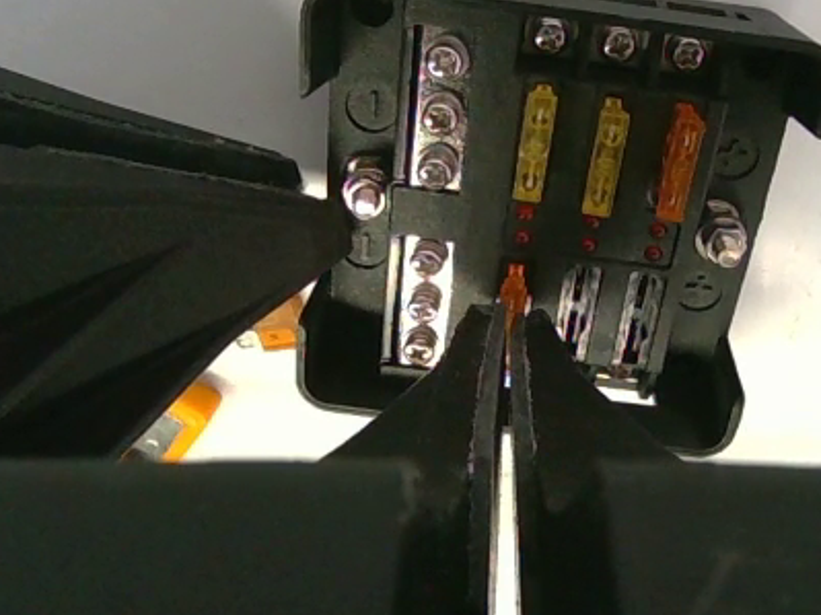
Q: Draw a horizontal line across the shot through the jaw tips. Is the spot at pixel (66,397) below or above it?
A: Below
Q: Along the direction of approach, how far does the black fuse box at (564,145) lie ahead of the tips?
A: Approx. 0.022 m
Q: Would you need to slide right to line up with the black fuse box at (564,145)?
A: Yes
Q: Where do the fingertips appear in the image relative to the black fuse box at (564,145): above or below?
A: Below
